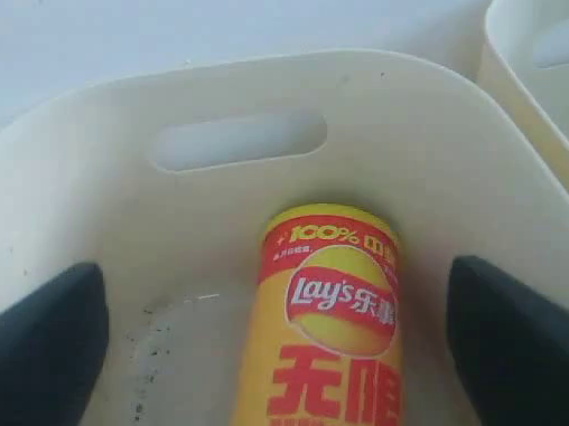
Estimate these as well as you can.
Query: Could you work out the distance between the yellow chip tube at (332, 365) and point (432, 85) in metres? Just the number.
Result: 0.111
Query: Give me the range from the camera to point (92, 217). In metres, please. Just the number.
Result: 0.231
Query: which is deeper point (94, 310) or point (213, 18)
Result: point (213, 18)
